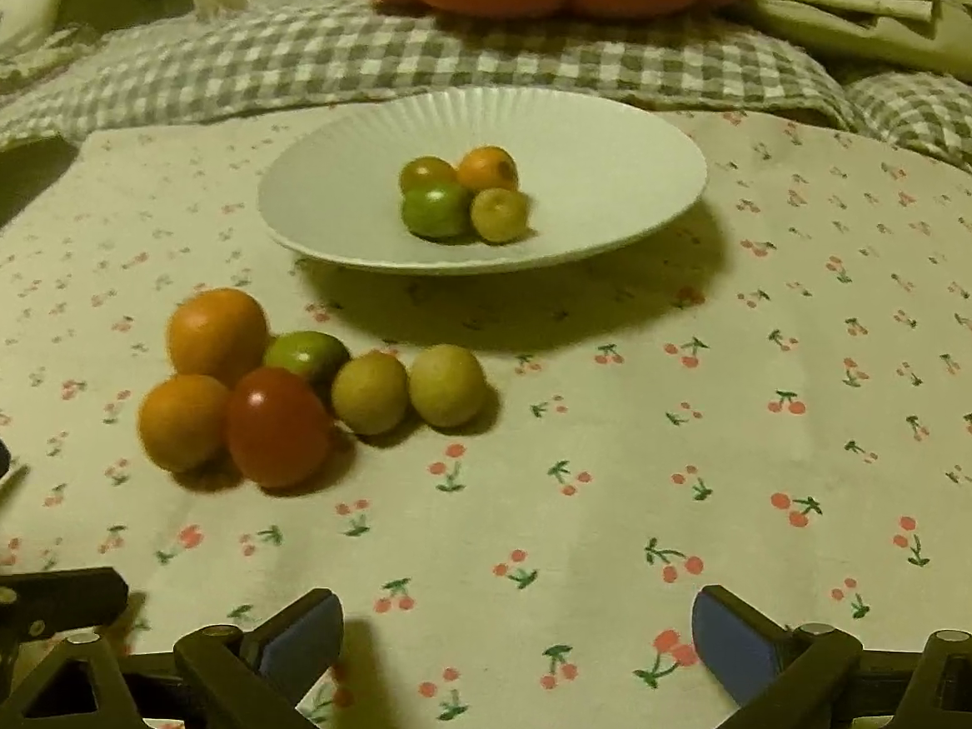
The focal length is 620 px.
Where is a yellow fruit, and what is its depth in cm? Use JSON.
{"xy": [446, 384], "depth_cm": 19.5}
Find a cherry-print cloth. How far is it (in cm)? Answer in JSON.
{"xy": [834, 399], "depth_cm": 21.2}
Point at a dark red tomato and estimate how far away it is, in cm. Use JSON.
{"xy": [279, 425], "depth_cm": 17.7}
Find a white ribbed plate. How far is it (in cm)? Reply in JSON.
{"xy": [603, 169], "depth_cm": 29.8}
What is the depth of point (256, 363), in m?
0.217
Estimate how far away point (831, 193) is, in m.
0.328
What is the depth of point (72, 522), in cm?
18.3
